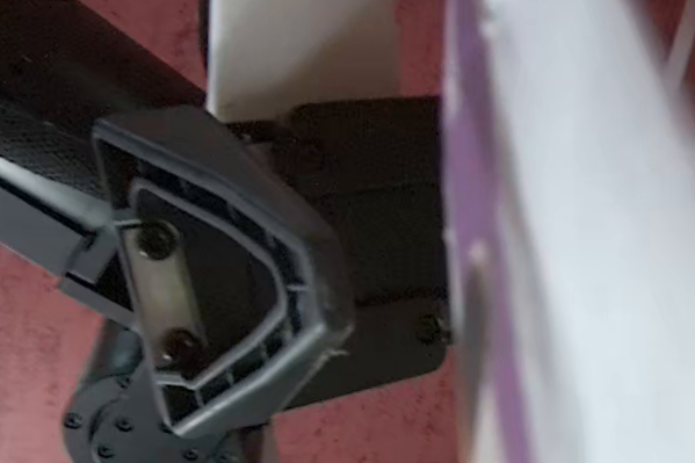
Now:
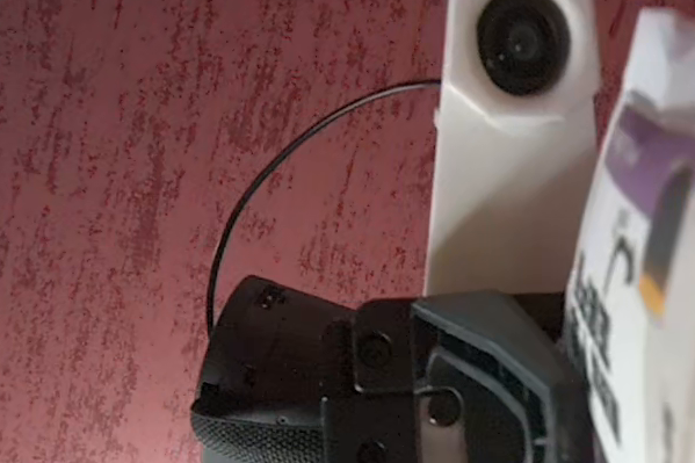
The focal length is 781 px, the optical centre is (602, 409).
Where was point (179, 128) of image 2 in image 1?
out of view
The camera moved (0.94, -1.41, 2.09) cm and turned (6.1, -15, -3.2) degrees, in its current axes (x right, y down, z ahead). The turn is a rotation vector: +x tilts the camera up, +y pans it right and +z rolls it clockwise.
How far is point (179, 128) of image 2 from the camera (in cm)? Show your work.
Same point in image 1: out of view, so can't triangulate
Estimated depth: about 68.2 cm
